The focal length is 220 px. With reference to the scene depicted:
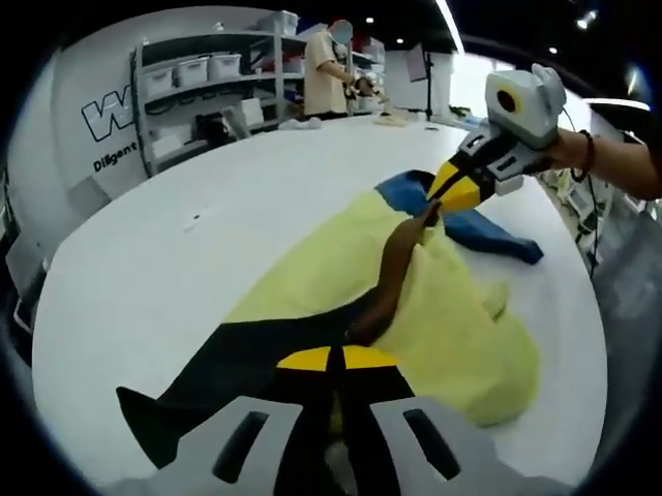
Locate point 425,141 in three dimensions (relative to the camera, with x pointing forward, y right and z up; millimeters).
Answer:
(719, 343, 408)

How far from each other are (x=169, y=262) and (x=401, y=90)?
514.8 centimetres

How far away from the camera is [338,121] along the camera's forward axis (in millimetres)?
1195

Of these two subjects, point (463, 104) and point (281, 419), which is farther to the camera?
point (463, 104)

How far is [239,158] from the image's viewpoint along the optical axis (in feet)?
1.83

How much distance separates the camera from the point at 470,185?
0.542 feet

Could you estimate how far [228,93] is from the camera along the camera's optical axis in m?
1.97

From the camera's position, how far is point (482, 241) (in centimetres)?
20.8

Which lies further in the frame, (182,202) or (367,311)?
(182,202)

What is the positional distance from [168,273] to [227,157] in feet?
1.74

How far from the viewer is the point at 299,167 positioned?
1.425 ft

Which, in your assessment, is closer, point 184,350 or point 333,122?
point 184,350

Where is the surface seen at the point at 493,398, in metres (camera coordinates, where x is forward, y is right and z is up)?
(0.074, 0.086, -0.082)

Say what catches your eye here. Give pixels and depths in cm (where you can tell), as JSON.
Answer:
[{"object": "person", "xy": [329, 71], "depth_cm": 109.4}, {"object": "round white table", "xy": [208, 238], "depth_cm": 24.3}, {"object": "yellow fabric garment", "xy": [455, 309]}]

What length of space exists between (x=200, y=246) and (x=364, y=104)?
418.8cm

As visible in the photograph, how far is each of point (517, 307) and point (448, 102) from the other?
16.809 feet

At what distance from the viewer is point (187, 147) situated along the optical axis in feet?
4.59

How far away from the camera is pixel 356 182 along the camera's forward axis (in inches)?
14.18
